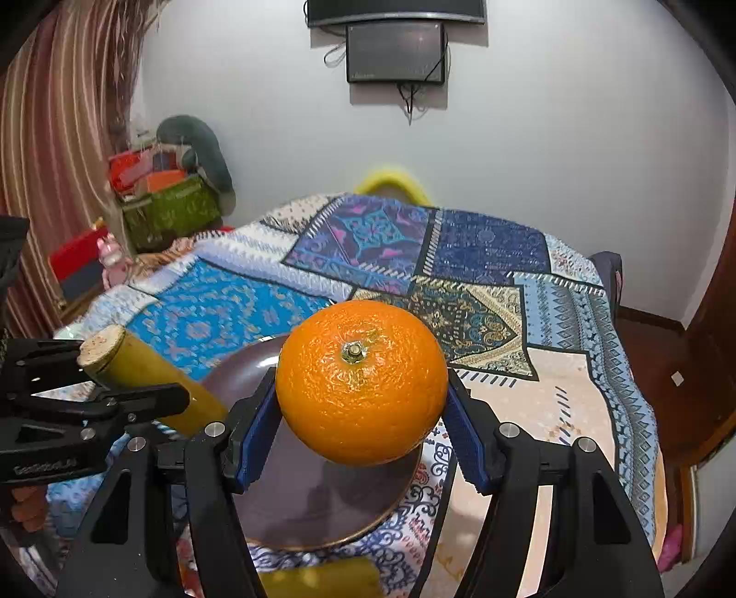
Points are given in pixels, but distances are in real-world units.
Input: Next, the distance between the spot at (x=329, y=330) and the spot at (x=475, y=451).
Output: That's roughly 0.061 m.
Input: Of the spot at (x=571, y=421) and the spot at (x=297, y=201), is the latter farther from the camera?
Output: yes
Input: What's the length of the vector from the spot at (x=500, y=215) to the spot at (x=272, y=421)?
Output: Somewhere around 1.298 m.
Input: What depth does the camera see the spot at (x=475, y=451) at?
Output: Somewhere near 0.068 m.
